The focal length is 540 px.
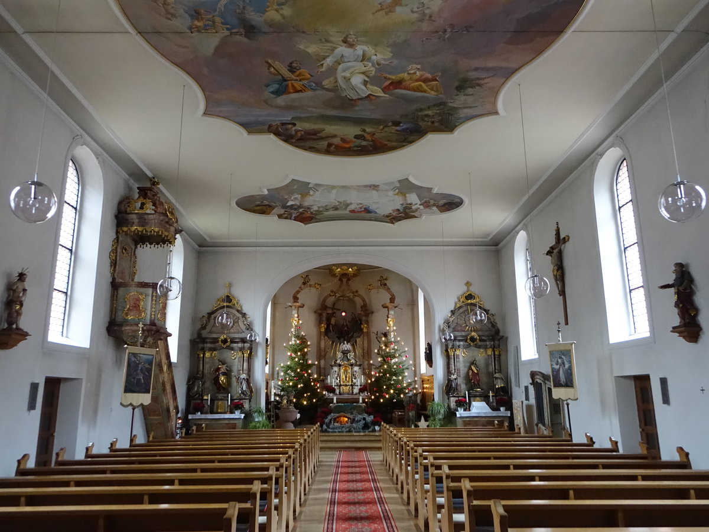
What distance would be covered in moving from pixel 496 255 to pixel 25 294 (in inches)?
561

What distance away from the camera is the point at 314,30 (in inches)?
289

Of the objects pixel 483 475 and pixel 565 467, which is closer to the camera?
pixel 483 475

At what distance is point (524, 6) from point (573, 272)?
6680 millimetres

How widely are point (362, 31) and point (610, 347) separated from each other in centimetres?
741

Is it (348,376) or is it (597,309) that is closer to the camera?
(597,309)

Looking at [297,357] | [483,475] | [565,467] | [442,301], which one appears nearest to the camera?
[483,475]

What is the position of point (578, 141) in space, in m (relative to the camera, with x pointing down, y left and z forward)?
(-2.42, -4.36, 10.54)

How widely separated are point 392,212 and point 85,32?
947 centimetres

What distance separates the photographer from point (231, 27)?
7.23 m

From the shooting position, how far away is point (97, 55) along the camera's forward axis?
7.71 meters

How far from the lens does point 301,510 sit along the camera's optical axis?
309 inches

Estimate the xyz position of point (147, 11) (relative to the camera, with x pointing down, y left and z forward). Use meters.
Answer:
(-3.23, 2.63, 6.86)

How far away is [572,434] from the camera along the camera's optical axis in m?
12.2

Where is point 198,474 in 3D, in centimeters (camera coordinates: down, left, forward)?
(203, 152, 527)

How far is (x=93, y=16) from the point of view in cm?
691

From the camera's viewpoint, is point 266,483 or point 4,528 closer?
point 4,528

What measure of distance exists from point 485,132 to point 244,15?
524 cm

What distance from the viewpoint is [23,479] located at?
17.6 ft

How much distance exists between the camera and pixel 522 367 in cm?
1579

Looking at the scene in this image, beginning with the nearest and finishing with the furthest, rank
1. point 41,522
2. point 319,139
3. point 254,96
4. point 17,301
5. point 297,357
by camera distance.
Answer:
point 41,522
point 17,301
point 254,96
point 319,139
point 297,357

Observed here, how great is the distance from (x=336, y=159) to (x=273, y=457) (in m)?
6.65

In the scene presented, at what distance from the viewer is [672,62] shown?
779cm
